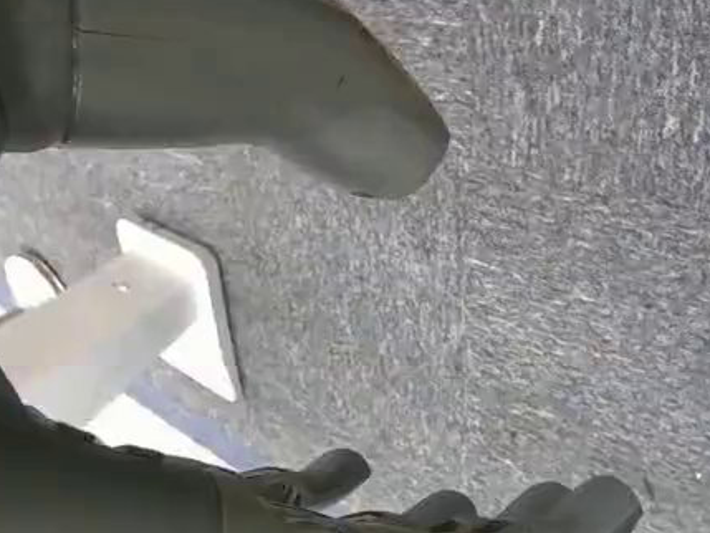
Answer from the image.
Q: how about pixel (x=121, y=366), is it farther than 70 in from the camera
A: no
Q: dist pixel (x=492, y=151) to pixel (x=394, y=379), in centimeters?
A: I get 39.0 cm.
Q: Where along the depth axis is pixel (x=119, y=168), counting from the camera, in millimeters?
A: Estimated at 1277 mm.
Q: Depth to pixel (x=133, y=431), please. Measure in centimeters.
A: I'd estimate 167.3 cm.
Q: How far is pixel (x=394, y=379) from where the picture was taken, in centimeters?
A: Roughly 99.4 cm.
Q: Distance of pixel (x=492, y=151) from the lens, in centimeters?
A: Close to 73.2 cm.
